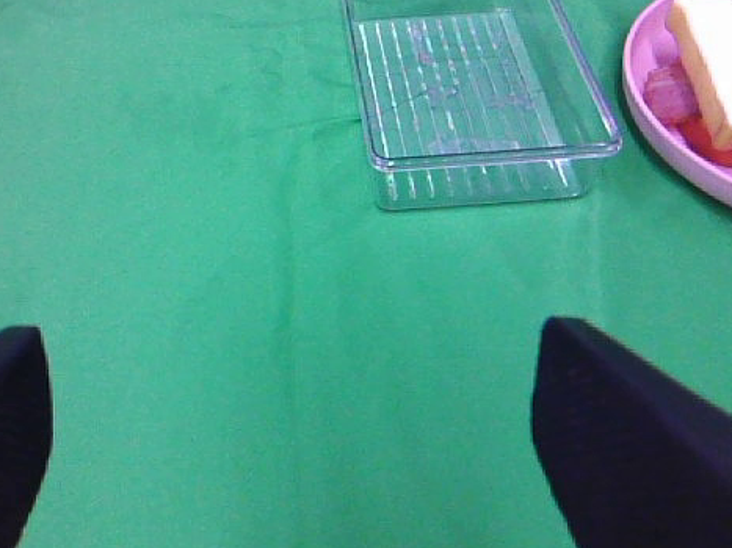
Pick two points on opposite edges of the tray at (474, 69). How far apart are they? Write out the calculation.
Physical size ≈ 13.8 cm
Edge pixels: (360, 91), (585, 58)
Size in the image = √((585 − 360)² + (91 − 58)²) = 227 px
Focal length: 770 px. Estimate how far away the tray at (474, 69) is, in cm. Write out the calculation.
Distance = focal length × physical size ÷ size in the image = 770 × 13.8 ÷ 227 = 46.8 cm
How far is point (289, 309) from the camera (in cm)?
40.5
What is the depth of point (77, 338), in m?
0.397
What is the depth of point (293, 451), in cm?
35.7
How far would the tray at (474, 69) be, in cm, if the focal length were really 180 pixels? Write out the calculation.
Distance = focal length × physical size ÷ size in the image = 180 × 13.8 ÷ 227 = 10.9 cm
